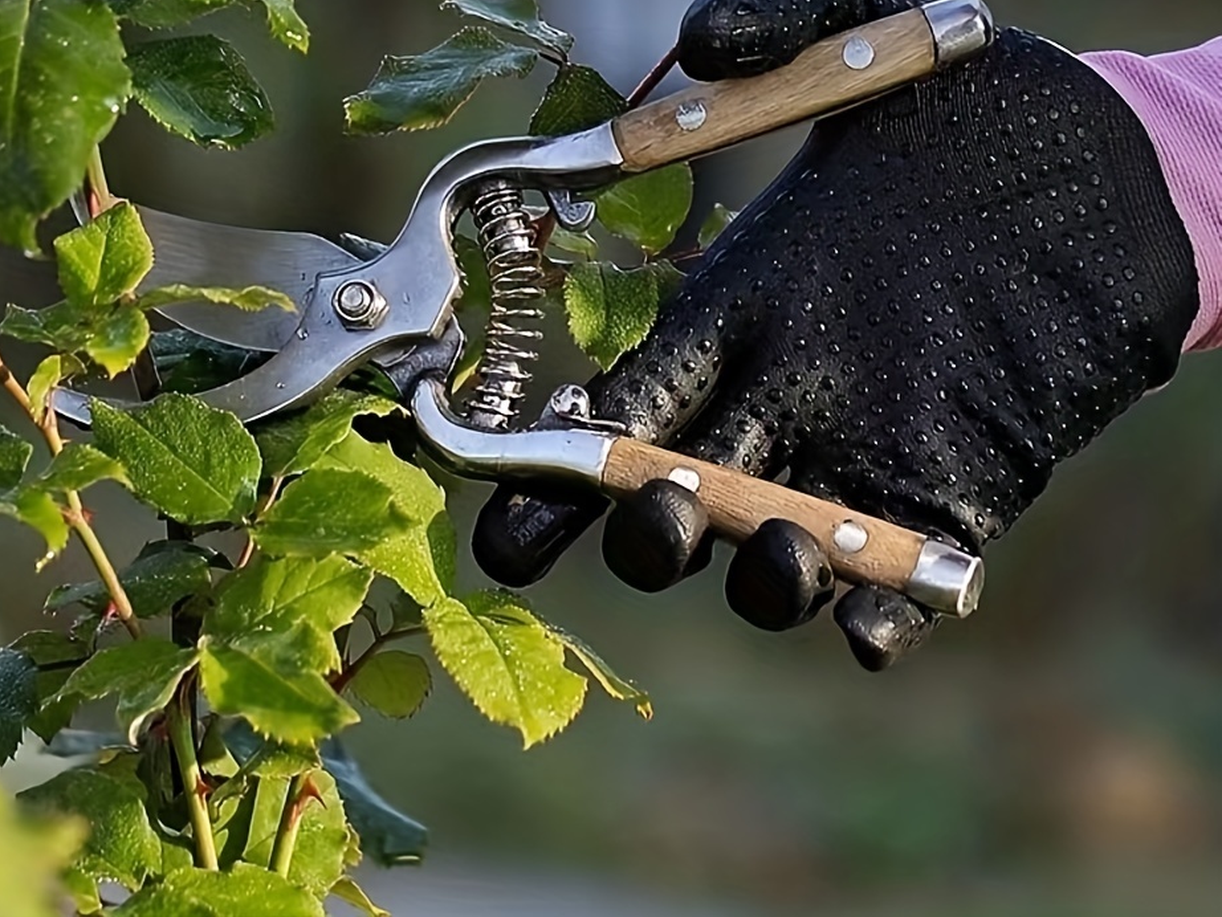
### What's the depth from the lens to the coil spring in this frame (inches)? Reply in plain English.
From the viewpoint of this photo, the coil spring is 24.0 in away.

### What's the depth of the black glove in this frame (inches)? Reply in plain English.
From the viewpoint of this photo, the black glove is 26.3 in away.

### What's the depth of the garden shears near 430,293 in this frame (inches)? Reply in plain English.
From the viewpoint of this photo, the garden shears near 430,293 are 23.7 in away.

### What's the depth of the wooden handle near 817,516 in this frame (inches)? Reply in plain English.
From the viewpoint of this photo, the wooden handle near 817,516 is 23.8 in away.

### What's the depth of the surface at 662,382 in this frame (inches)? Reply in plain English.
From the viewpoint of this photo, the surface at 662,382 is 25.1 in away.

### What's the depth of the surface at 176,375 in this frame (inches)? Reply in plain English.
From the viewpoint of this photo, the surface at 176,375 is 24.0 in away.

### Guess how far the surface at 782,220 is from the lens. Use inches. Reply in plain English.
Judging by eye, the surface at 782,220 is 26.3 in from the camera.

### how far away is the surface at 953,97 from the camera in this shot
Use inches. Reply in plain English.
From the viewpoint of this photo, the surface at 953,97 is 26.3 in away.

